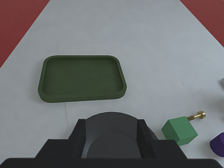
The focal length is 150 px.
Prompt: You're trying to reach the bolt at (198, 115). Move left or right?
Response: right

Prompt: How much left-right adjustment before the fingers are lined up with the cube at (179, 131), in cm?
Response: 10.7 to the right

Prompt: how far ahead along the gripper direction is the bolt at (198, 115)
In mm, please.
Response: 148

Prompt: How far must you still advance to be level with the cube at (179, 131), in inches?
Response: 3.6

